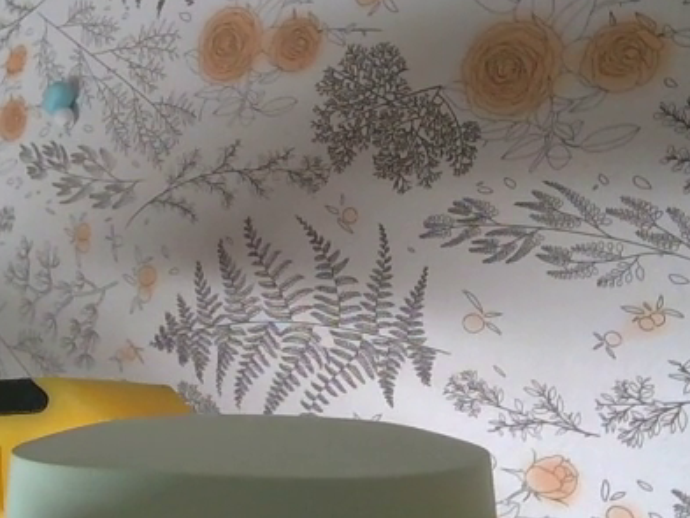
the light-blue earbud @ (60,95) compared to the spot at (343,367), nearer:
The spot at (343,367).
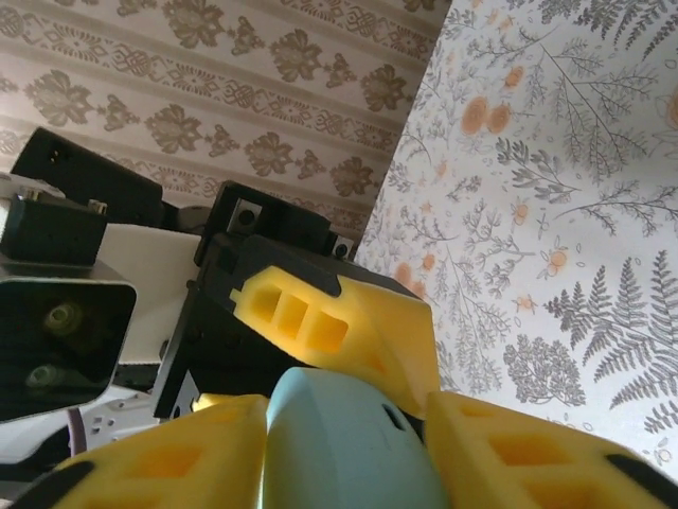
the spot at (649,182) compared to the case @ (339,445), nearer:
The case @ (339,445).
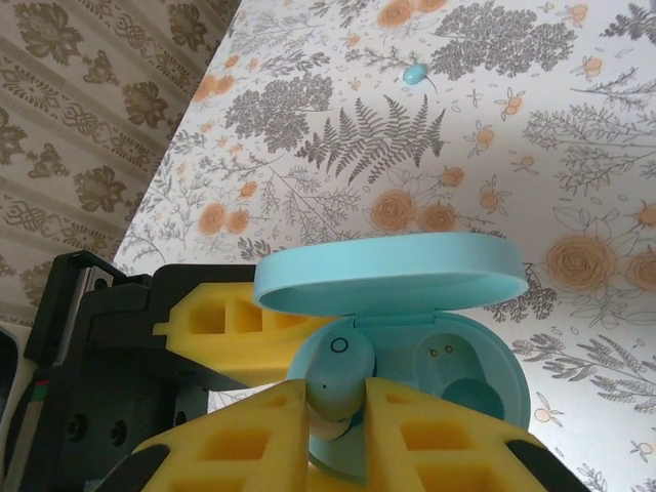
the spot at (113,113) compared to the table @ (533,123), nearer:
The table @ (533,123).
